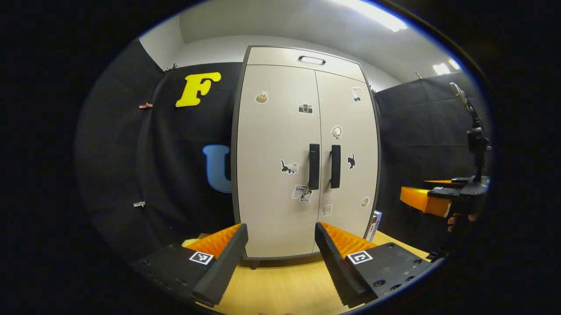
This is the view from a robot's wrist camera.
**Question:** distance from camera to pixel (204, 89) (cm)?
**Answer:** 70.9 cm

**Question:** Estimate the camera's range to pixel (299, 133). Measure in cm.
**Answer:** 41.3 cm

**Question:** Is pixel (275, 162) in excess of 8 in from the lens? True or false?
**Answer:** true

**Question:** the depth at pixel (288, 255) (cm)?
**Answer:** 42.5 cm

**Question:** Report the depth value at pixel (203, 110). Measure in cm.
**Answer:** 71.9 cm

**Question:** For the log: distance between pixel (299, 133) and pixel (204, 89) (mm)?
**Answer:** 759 mm

